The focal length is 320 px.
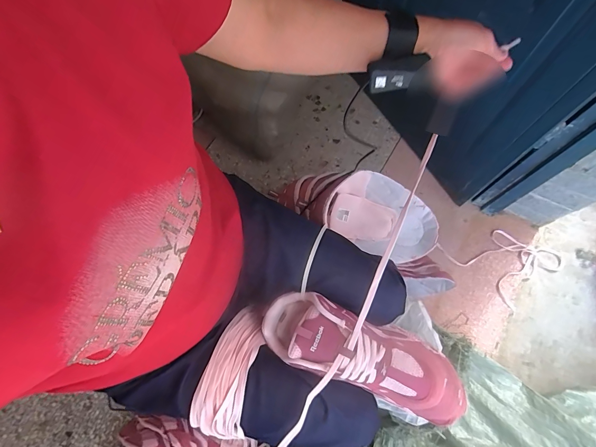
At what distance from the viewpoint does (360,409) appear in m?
0.447

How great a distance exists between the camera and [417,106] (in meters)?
0.977

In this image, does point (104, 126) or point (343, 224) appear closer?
point (104, 126)

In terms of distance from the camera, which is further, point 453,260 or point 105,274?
point 453,260

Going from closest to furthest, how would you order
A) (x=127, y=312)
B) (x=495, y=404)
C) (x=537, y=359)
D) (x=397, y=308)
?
1. (x=127, y=312)
2. (x=397, y=308)
3. (x=495, y=404)
4. (x=537, y=359)

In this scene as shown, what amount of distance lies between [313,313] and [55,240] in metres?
0.322

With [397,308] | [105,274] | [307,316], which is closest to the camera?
[105,274]

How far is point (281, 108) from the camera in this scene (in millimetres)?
895

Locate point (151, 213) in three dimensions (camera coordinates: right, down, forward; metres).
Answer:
(-0.098, -0.007, 0.215)

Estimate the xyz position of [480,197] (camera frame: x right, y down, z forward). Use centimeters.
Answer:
(54.2, -7.8, 95.1)

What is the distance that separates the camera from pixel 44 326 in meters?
0.176

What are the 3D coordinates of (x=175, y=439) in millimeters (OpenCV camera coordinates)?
(-251, 443, 657)

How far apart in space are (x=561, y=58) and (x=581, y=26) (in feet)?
0.157

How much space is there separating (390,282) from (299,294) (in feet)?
0.461

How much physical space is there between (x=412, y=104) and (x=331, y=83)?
0.299 m

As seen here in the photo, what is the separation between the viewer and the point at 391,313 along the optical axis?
494 mm

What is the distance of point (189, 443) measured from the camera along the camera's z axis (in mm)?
656

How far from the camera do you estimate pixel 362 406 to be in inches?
17.77

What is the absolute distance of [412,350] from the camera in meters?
0.449

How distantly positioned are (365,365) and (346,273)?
0.128 m

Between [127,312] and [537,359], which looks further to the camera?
[537,359]

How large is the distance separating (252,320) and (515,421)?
71.3 centimetres

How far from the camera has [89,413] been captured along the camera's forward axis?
0.824 meters
